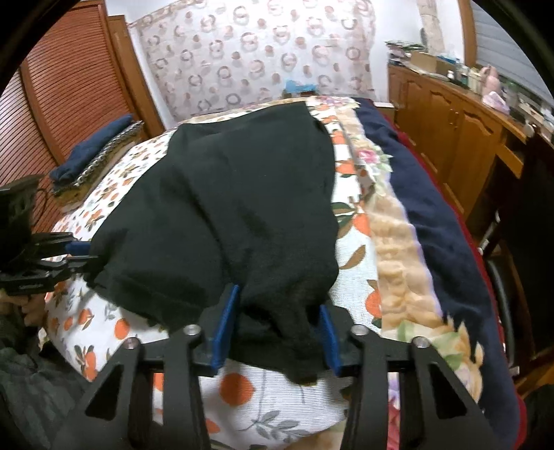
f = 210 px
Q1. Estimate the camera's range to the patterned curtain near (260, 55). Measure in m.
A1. 1.376 meters

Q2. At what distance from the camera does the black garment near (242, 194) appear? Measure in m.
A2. 0.148 meters

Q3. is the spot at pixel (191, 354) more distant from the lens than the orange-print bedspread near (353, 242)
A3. no

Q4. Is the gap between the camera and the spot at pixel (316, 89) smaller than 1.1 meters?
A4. no

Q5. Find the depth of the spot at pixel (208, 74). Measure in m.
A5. 1.506 meters

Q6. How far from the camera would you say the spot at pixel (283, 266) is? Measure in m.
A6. 0.109 meters

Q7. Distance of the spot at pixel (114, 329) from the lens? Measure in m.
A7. 0.129 meters

